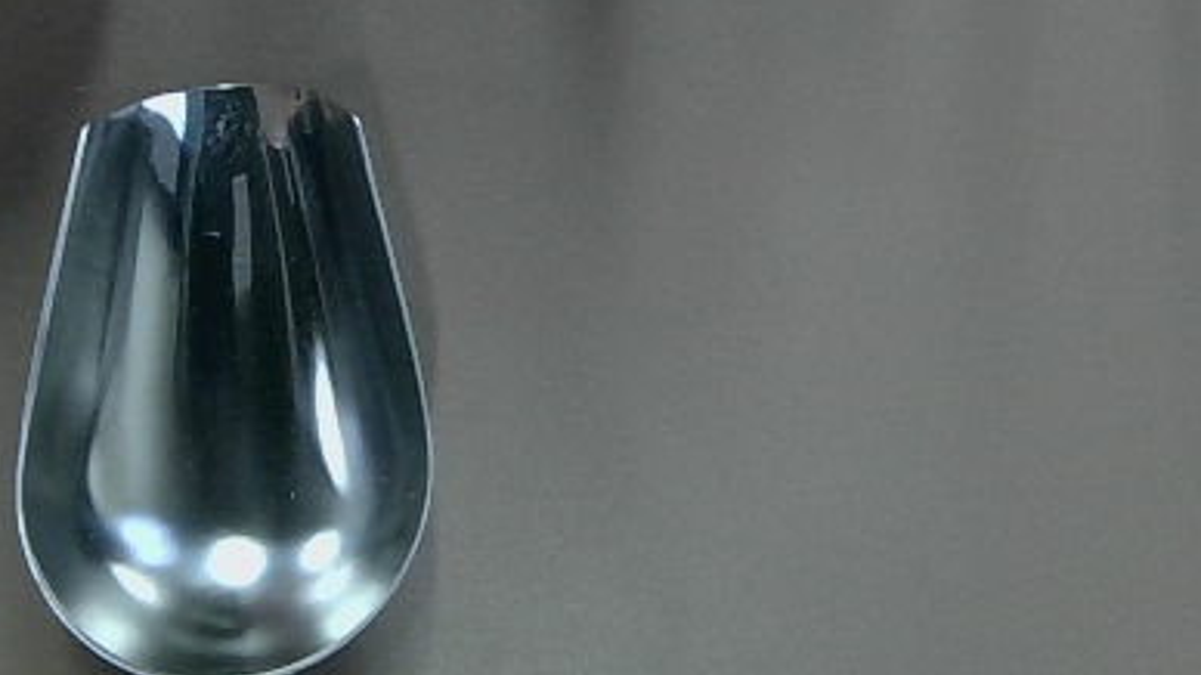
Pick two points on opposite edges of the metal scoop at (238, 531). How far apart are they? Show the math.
True span ≈ 9.4 cm
Edge pixels: (23, 531), (419, 531)
Apparent span = 419 - 23 = 396 px
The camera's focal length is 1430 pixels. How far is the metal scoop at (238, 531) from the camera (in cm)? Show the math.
Distance from the camera = focal length · true span / apparent span = 1430 · 9.4 / 396 = 33.9 cm
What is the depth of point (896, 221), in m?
0.384
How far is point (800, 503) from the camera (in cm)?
38.3
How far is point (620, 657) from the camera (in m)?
0.381
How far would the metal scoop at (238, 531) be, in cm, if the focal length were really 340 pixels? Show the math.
Distance from the camera = focal length · true span / apparent span = 340 · 9.4 / 396 = 8.1 cm
